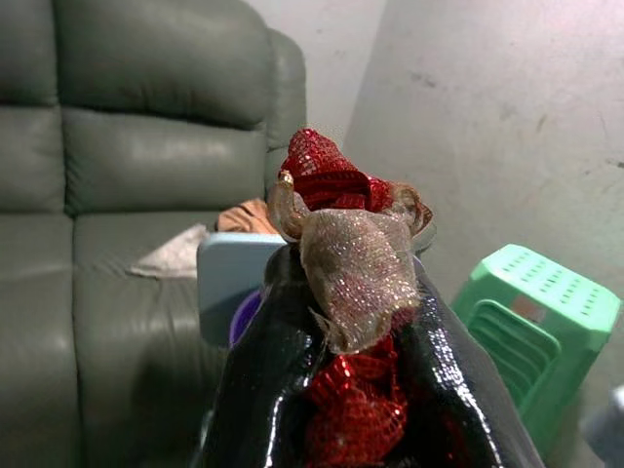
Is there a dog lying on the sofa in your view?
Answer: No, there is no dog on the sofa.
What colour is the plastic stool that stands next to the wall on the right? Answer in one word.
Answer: Green
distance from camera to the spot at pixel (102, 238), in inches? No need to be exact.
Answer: 33
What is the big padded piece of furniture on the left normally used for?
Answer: Sitting and relaxing
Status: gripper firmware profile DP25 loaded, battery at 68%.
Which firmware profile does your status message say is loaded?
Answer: The loaded firmware profile is DP25.
